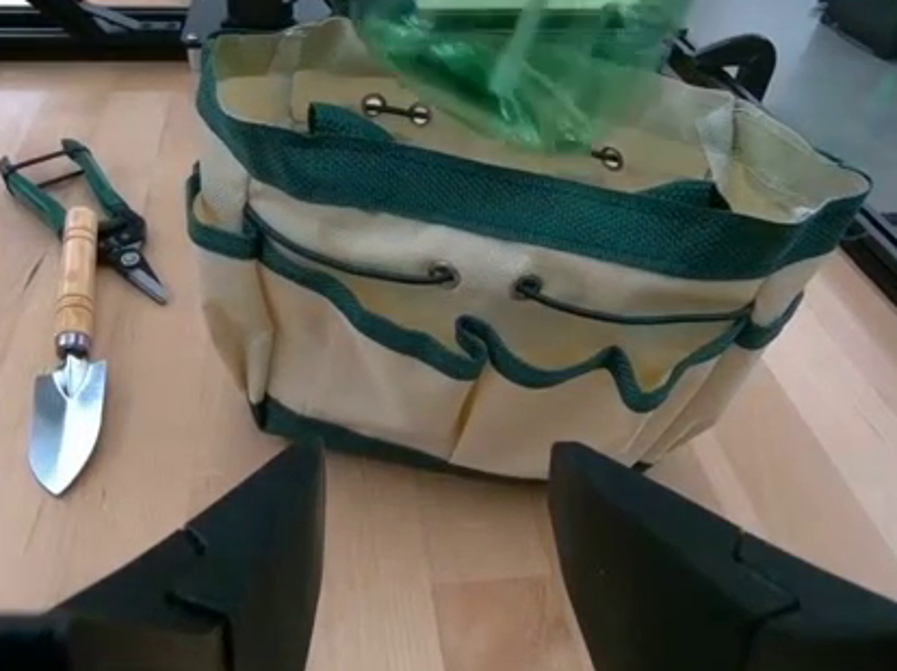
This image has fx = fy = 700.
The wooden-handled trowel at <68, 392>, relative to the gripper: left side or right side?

Left, I think.

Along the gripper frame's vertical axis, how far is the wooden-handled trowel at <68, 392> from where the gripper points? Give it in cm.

You'd move 6.9 centimeters down.

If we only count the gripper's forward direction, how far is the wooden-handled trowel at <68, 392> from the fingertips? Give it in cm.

19.1 centimeters forward.

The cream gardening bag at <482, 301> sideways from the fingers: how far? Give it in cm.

Best guess: 1.9 centimeters right.

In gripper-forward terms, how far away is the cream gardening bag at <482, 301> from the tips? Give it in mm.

Close to 103 millimeters.

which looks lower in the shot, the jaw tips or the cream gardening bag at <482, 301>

In the shot, the jaw tips appear lower than the cream gardening bag at <482, 301>.

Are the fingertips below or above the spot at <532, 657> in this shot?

The fingertips appear above the spot at <532, 657> in the shot.

